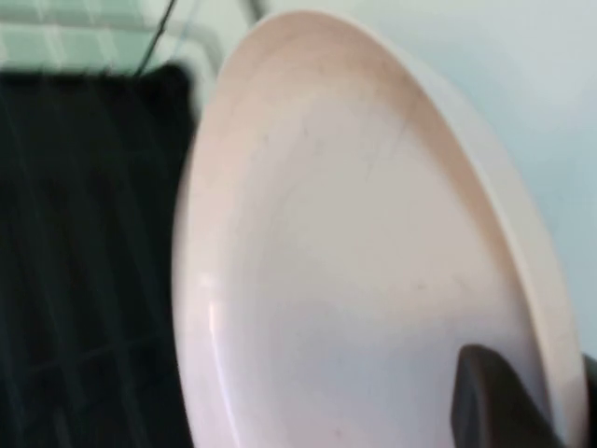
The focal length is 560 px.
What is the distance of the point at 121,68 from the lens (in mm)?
476

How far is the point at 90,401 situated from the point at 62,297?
0.225 feet

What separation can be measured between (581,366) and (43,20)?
1.551ft

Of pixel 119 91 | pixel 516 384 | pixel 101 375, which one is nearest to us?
pixel 516 384

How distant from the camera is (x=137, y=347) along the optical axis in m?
0.37

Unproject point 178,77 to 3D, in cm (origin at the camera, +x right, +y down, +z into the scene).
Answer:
(-9.5, -12.9, 47.9)

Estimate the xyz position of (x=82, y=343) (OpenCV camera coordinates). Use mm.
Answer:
(-132, 71, 358)

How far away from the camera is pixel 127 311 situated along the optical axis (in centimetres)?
38.2

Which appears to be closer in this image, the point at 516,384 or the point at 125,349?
the point at 516,384

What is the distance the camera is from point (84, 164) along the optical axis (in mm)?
410

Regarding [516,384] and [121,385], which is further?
[121,385]

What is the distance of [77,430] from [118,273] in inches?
4.12

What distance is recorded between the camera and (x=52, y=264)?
0.37 m

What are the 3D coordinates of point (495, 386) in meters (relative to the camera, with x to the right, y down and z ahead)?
(0.034, 0.026, 0.094)

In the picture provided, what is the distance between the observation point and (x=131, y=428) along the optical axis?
0.35 metres

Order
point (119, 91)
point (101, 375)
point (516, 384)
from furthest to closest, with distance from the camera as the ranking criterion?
1. point (119, 91)
2. point (101, 375)
3. point (516, 384)

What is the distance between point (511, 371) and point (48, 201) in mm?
353

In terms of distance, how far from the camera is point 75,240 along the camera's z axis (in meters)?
0.38

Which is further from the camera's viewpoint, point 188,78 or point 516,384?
point 188,78

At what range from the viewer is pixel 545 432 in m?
0.08

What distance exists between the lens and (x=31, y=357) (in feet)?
1.11

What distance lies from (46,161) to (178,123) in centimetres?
11.5

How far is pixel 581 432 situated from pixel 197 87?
0.43 m
